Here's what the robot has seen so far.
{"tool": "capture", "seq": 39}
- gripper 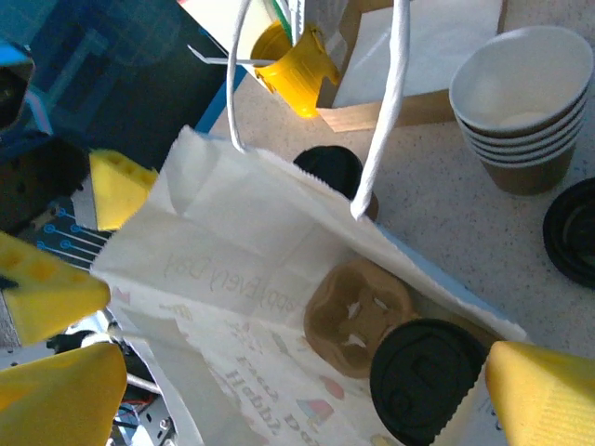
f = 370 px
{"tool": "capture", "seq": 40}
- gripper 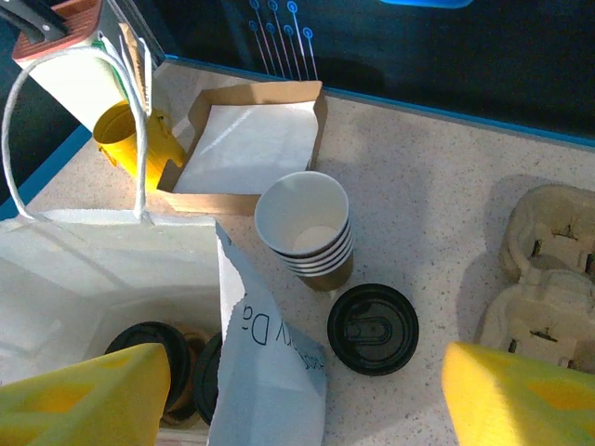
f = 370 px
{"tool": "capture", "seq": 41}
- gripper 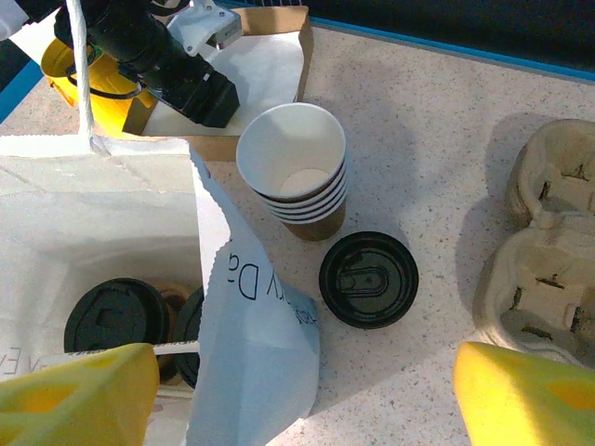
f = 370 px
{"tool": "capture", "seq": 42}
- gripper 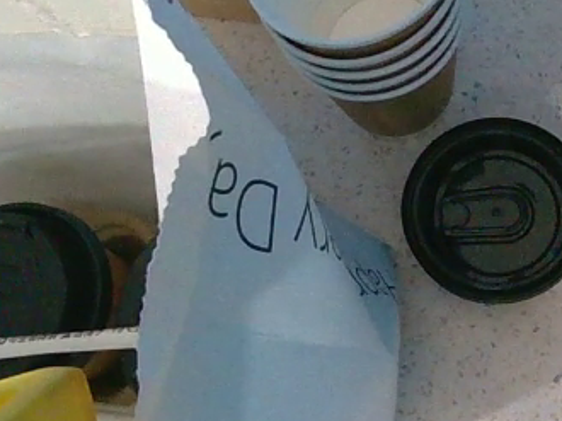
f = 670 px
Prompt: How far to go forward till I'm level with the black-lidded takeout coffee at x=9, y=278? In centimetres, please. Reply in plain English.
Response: 16.0 cm forward.

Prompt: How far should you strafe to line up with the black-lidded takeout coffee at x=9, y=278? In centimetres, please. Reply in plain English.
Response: 15.7 cm left, roughly.

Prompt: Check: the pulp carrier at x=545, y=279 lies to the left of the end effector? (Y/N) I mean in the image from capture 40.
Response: N.

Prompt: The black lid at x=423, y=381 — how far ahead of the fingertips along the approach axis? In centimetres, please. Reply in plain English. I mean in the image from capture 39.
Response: 10.5 cm forward.

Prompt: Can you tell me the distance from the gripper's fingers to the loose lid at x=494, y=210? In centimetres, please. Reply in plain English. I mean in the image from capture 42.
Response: It's 24.8 cm.

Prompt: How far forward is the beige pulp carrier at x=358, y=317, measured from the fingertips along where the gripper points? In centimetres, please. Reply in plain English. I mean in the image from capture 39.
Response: I'd say 23.2 cm.

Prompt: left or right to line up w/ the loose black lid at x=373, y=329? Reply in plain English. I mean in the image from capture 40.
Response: My answer: right.

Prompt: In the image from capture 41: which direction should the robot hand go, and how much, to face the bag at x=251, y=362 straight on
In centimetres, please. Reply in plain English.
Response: About 2.5 cm left and 6.8 cm down.

